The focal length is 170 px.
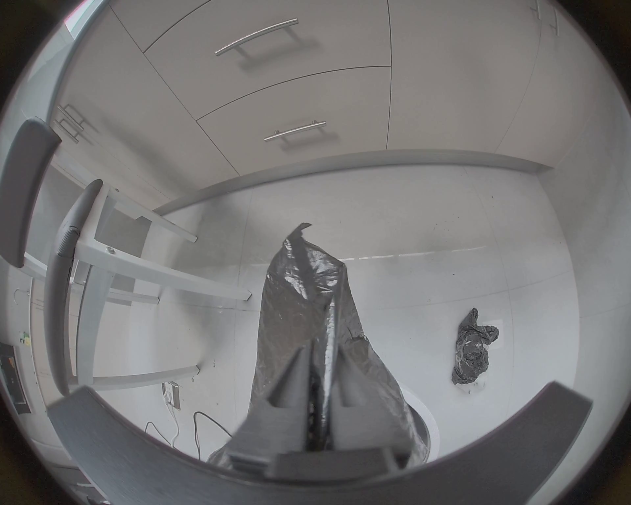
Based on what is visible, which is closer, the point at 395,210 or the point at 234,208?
the point at 395,210

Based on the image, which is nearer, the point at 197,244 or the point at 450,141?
the point at 450,141

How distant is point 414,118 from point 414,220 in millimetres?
268

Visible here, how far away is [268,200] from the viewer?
58.2cm

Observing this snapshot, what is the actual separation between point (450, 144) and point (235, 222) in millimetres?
736

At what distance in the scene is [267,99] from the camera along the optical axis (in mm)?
280

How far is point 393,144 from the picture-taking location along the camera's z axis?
15.14 inches

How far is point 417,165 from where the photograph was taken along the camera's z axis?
0.494 m

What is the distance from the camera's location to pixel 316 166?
1.762ft

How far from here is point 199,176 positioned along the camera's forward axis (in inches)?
18.89

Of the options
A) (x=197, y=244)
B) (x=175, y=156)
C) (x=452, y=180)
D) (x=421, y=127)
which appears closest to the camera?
(x=421, y=127)

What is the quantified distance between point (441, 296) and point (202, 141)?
29.23 inches

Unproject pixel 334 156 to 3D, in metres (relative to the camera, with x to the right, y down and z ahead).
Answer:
(0.058, -0.301, 0.486)

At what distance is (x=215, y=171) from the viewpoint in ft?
1.544

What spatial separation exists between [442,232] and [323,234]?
1.114 feet

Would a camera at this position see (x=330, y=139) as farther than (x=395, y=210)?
No

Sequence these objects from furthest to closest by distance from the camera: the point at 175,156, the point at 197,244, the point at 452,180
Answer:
1. the point at 197,244
2. the point at 452,180
3. the point at 175,156

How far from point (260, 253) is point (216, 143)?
346 mm

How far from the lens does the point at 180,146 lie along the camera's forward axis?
35.4 cm

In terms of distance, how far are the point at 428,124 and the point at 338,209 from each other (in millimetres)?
342

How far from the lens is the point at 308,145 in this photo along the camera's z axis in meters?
0.406

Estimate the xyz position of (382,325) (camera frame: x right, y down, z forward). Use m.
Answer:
(0.159, 0.173, 0.372)

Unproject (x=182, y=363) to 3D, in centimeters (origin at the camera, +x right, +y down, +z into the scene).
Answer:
(-47.7, 39.6, 44.7)
